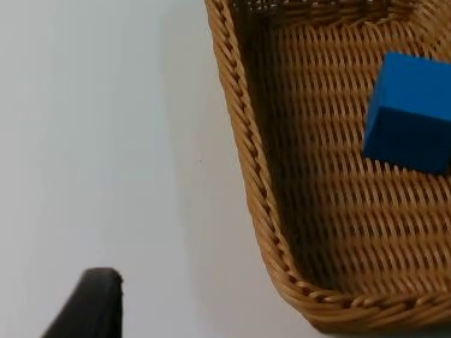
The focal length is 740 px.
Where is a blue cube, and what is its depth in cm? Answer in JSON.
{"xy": [415, 111], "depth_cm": 44.0}
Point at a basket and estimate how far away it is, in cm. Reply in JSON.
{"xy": [232, 81], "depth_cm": 45.5}
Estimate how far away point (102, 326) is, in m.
0.092
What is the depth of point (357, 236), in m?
0.444
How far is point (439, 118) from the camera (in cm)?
43.6
